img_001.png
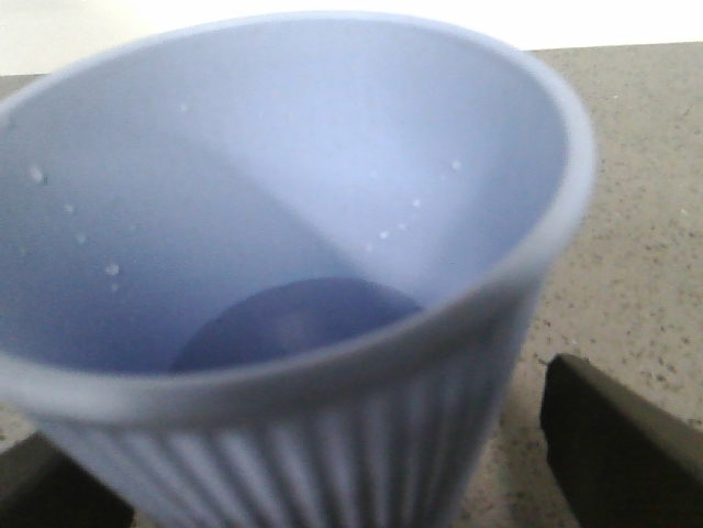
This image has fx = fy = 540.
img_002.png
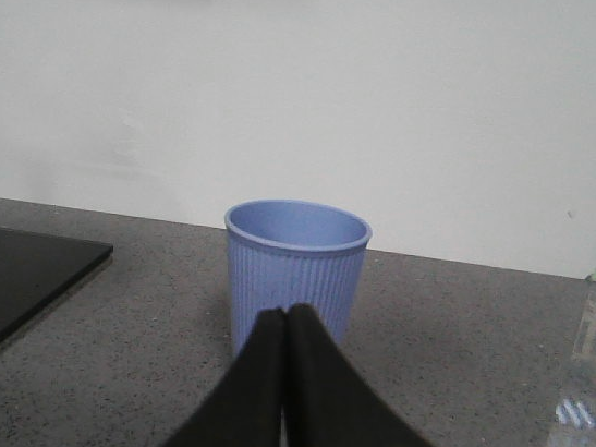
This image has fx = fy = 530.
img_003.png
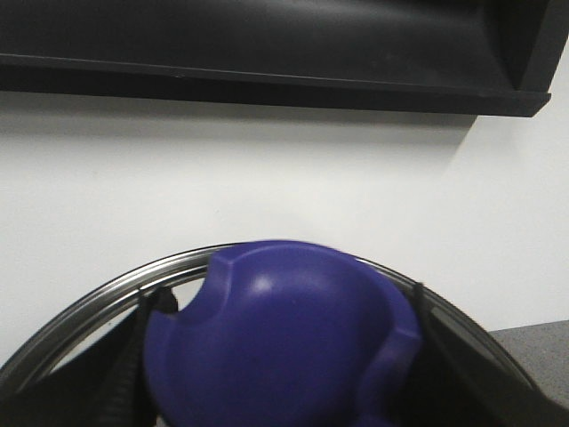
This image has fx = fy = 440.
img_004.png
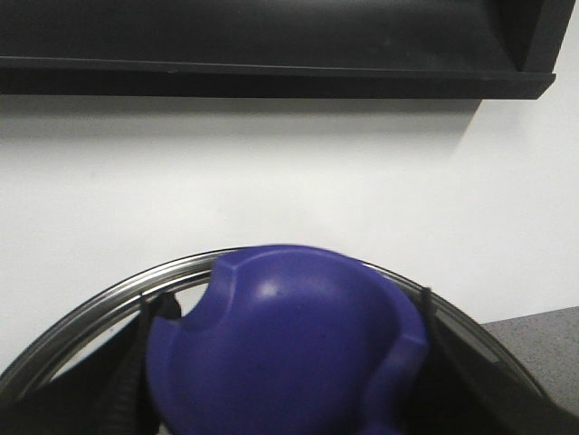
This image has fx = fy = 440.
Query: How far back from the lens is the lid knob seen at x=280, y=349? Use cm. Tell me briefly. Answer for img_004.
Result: Approximately 10.8 cm.
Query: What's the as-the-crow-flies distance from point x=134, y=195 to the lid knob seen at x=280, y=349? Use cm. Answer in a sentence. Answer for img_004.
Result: I'd say 29.8 cm.
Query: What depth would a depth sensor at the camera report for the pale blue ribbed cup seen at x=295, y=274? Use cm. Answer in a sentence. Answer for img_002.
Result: It's 26.3 cm away.
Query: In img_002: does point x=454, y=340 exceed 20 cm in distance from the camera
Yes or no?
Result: yes
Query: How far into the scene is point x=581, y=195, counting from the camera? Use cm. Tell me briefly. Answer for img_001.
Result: About 8.1 cm from the camera.
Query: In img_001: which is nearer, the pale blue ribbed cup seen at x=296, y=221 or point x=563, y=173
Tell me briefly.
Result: Going with point x=563, y=173.
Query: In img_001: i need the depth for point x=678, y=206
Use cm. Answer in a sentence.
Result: I'd say 21.9 cm.
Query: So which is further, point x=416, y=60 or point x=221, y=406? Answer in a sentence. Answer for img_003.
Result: Point x=416, y=60 sits farther back.
